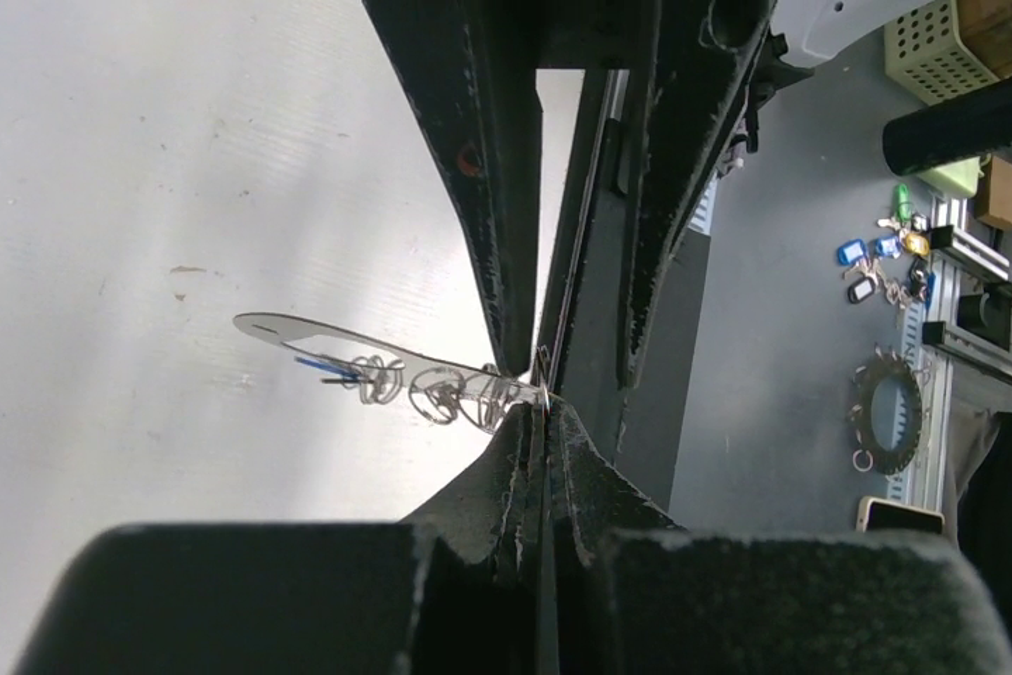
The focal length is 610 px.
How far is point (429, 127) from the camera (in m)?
0.108
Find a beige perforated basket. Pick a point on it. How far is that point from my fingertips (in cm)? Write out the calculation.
Where the fingertips would meet: at (548, 419), depth ≈ 14.9 cm
Beige perforated basket: at (933, 66), depth ≈ 68.5 cm
Ahead = object depth - fingertip depth = 68.5 - 14.9 = 53.6 cm
Right of the fingertips ≈ 43.3 cm
Down from the fingertips ≈ -33.2 cm
Straight-line distance = √(ahead² + right² + down²) = √(53.6² + 43.3² + (-33.2)²) = 76.5 cm
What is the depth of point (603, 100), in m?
0.506
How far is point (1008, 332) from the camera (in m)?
0.841
